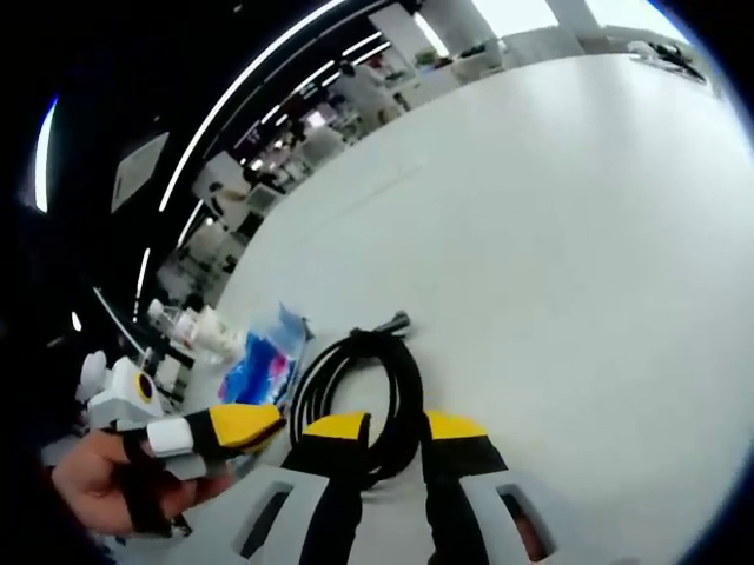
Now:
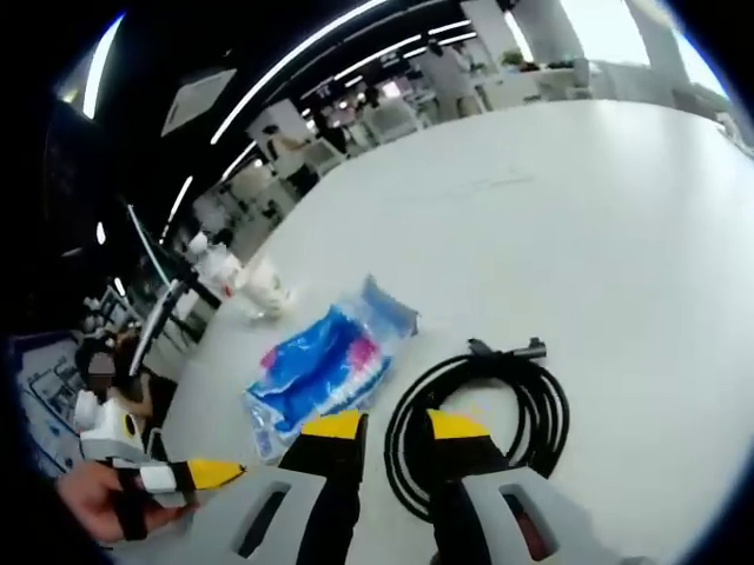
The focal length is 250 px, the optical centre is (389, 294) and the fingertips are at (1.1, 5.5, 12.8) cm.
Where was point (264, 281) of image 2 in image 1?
[211, 328]
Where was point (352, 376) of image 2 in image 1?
[273, 384]
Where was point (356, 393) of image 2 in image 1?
[277, 398]
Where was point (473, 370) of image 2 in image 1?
[349, 354]
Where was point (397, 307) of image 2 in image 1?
[293, 319]
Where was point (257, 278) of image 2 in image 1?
[204, 326]
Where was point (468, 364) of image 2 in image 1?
[341, 350]
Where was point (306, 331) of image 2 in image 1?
[242, 359]
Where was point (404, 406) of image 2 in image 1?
[300, 398]
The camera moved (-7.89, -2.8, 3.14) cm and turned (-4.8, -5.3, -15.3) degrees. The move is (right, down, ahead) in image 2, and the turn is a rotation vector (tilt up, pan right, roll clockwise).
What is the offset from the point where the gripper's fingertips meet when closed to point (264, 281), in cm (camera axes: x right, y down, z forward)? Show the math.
Same point in image 1: (211, 328)
Lens distortion: too large to triangulate
Depth: about 31.2 cm
Right of the camera: about -17.1 cm
Down from the camera: about -1.7 cm
Offset = (right, down, depth) - fingertips = (-17.1, -1.7, 31.2) - (1.1, 5.5, 12.8) = (-18.2, -7.2, 18.4) cm
Between the fingers? no
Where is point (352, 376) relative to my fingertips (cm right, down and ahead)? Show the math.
Same point in image 1: (273, 384)
Lens distortion: too large to triangulate
Depth: about 19.7 cm
Right of the camera: about -3.0 cm
Down from the camera: about 6.8 cm
Offset = (right, down, depth) - fingertips = (-3.0, 6.8, 19.7) - (1.1, 5.5, 12.8) = (-4.1, 1.3, 6.9) cm
Between the fingers? no
